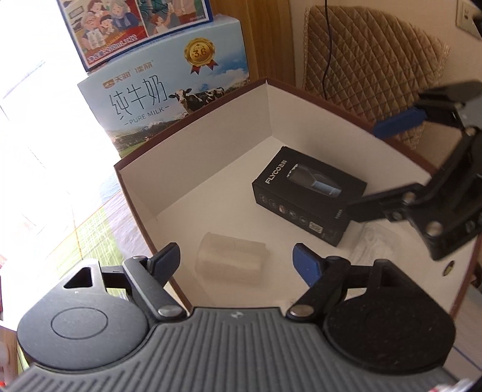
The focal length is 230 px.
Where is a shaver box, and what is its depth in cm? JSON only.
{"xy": [308, 192], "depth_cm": 24.9}
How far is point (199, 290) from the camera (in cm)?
24.2
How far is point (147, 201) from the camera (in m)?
0.289
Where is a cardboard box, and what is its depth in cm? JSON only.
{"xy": [148, 89], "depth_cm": 30.3}
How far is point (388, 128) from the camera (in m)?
0.154
